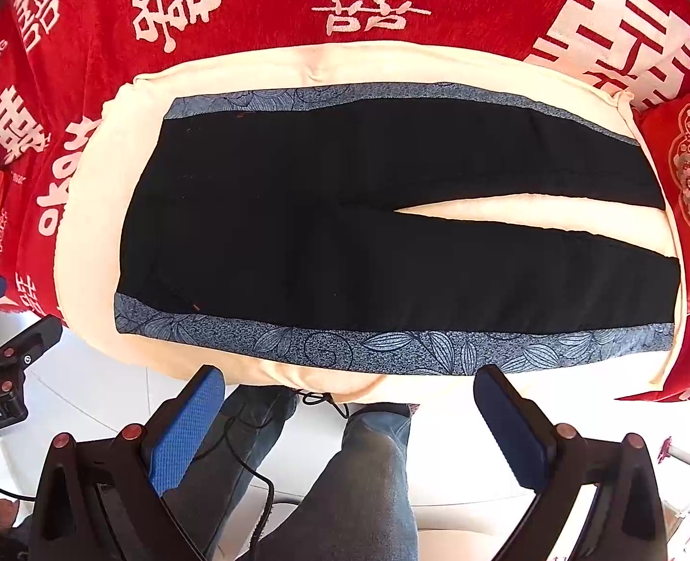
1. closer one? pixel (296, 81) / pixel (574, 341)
Pixel (574, 341)
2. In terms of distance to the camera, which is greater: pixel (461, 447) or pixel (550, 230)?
Pixel (461, 447)
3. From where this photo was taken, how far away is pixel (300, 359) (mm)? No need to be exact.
317 mm
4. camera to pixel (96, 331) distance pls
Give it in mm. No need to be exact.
378 mm
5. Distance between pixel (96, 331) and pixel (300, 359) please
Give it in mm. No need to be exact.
392 mm
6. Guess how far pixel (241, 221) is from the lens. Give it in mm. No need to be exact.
329 mm
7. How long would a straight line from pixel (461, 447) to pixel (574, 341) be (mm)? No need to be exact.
678 mm
